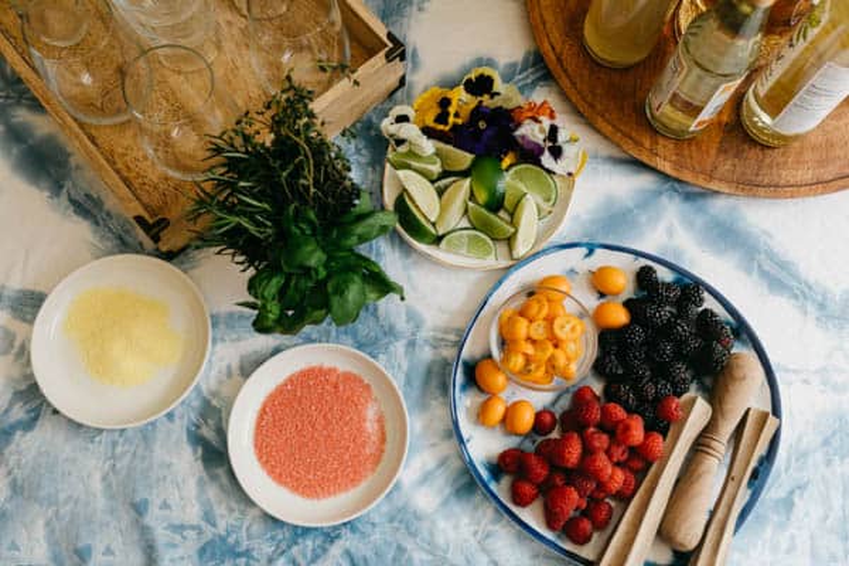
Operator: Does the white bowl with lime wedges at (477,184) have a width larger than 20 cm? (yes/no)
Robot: no
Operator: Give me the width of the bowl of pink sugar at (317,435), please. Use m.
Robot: I'd say 0.130 m.
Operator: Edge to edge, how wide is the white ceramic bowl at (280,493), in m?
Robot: I'd estimate 0.129 m.
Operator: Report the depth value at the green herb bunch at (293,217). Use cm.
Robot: Close to 64.1 cm.
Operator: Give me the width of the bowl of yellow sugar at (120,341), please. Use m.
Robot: Approximately 0.130 m.
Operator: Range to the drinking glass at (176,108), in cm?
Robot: I'd say 70.2 cm.
